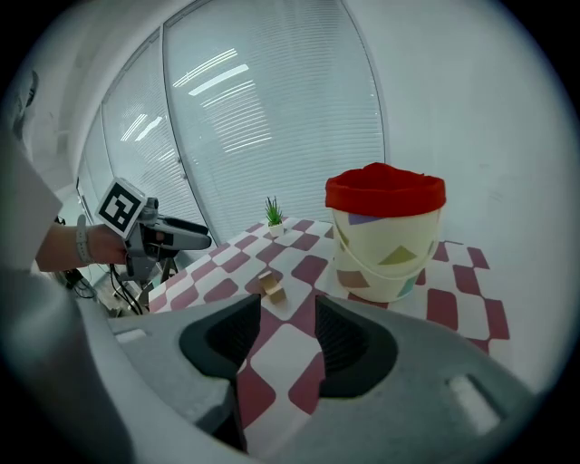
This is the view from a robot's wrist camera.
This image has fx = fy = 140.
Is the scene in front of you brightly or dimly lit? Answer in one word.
Brightly
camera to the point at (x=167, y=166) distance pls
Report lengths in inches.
26.0
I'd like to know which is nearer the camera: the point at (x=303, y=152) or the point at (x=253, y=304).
point at (x=253, y=304)
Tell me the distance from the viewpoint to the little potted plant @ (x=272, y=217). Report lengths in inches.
18.3
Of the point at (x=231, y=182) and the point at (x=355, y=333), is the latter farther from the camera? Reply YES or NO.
NO
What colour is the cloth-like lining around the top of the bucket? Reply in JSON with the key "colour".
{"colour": "red"}
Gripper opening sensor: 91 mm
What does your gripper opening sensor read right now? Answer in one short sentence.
My gripper opening sensor reads 91 mm.
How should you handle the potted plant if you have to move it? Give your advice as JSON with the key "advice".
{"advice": "Grip it gently by the pot rather than the leaves, and keep it upright while moving it."}
